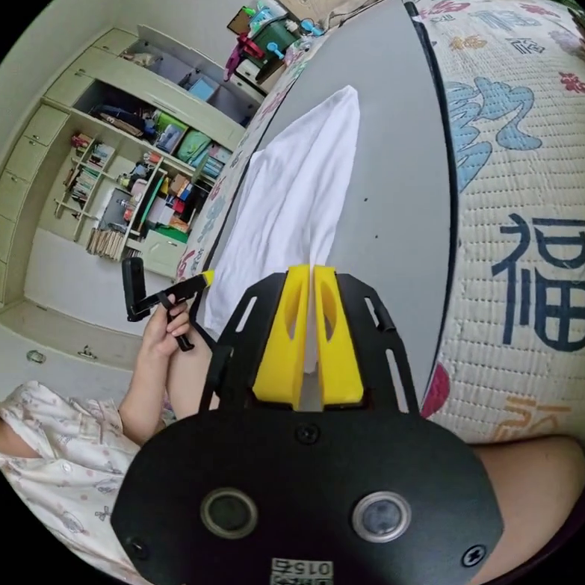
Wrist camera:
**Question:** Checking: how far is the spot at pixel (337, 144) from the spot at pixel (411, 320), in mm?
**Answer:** about 234 millimetres

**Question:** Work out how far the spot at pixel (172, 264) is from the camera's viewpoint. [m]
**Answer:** about 2.431 metres

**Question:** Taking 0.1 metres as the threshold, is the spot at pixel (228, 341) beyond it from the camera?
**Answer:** no

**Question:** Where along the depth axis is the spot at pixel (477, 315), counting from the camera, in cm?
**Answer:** about 11.7 centimetres

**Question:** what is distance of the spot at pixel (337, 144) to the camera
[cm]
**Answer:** about 22.9 centimetres

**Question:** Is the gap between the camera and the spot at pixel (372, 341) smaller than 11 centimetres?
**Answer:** yes

